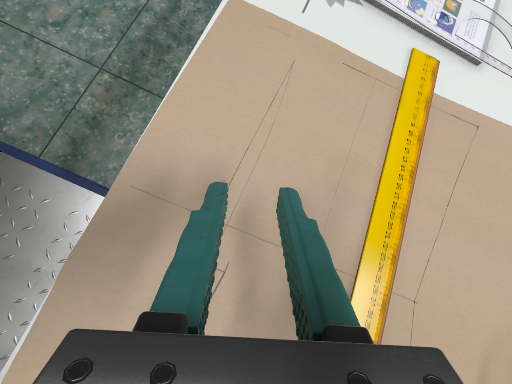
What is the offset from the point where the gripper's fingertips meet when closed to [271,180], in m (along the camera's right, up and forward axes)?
(0.016, 0.013, 0.077)

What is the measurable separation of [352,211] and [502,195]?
17.3 centimetres

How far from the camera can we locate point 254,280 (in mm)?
224

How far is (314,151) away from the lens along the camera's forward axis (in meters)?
0.259

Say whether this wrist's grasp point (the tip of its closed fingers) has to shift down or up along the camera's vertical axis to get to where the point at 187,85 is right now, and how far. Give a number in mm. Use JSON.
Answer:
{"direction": "up", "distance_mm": 100}

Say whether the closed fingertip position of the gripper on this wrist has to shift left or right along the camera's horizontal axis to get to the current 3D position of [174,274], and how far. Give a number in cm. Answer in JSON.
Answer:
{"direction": "left", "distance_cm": 2.4}

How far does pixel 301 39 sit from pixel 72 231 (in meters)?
0.509

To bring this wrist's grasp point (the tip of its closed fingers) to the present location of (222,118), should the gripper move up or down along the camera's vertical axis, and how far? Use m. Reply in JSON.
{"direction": "up", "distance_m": 0.070}

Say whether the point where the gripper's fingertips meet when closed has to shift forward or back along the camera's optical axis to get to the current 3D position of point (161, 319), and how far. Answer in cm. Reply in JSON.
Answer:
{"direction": "back", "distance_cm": 9.8}

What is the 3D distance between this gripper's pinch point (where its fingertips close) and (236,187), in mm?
72

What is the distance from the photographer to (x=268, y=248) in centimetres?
23.2

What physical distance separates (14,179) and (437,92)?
0.691m

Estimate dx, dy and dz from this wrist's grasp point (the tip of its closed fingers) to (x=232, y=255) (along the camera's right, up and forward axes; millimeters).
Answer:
(-17, -49, 57)

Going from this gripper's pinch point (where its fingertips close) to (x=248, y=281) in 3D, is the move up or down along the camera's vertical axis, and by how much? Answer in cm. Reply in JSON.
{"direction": "down", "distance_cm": 6.9}

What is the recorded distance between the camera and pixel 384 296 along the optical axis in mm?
239

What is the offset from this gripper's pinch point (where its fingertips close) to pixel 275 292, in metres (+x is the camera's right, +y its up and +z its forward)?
(0.018, -0.079, 0.057)

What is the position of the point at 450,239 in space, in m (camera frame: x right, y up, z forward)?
(0.185, -0.045, 0.262)

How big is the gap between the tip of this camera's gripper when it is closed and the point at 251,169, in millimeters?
79

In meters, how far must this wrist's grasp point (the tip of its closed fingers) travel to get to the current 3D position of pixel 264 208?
0.072

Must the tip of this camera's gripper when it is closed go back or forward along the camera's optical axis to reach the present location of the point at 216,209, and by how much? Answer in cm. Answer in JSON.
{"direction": "back", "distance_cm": 3.6}
